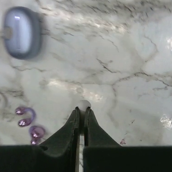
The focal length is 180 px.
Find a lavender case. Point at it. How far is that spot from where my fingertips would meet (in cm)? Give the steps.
Where the fingertips would meet: pixel (83, 114), depth: about 14.9 cm
Lavender case: pixel (22, 31), depth: about 21.0 cm
Forward = object depth - fingertip depth = 21.0 - 14.9 = 6.1 cm
Right of the fingertips: about -7.5 cm
Down from the fingertips: about -8.9 cm
Total distance = sqrt(forward^2 + right^2 + down^2) = sqrt(6.1^2 + (-7.5)^2 + (-8.9)^2) = 13.1 cm
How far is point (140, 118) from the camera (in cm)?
21.8
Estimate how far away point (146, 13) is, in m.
0.20
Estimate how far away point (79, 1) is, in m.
0.21
